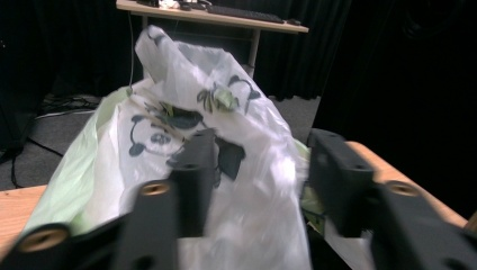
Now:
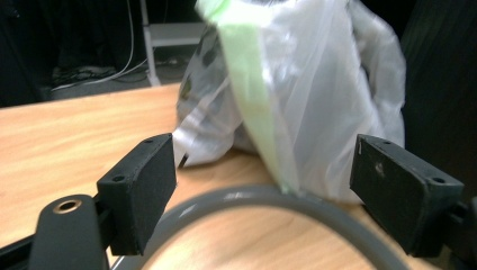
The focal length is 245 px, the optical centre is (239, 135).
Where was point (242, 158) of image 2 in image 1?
out of view
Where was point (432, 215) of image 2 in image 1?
on the gripper
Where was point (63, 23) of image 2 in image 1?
[64, 51]
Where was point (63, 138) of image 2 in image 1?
out of view
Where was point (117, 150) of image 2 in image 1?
out of view
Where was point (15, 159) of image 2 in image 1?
out of view
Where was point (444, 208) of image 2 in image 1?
on the gripper
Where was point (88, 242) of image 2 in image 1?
on the gripper
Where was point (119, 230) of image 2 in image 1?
on the gripper
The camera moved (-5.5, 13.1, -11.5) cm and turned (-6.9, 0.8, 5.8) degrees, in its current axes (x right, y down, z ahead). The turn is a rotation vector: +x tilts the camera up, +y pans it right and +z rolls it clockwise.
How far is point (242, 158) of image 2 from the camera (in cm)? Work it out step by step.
Same point in image 1: out of view, so can't triangulate
Depth ~ 31.9 cm
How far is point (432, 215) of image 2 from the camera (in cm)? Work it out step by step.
Same point in image 1: it moves with the camera, so can't triangulate
Depth ~ 6.3 cm
